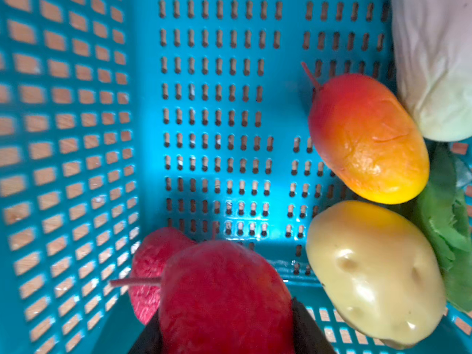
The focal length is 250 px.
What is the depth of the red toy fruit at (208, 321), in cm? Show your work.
Actual span ≈ 4.4 cm
Edges: (160, 321), (292, 321)
Apparent span = 292 − 160 = 132 px
Distance from the camera = focal length × actual span ÷ apparent span = 250 × 4.4 ÷ 132 = 8.3 cm
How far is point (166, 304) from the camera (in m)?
0.08
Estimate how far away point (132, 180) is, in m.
0.17
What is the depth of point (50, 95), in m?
0.11
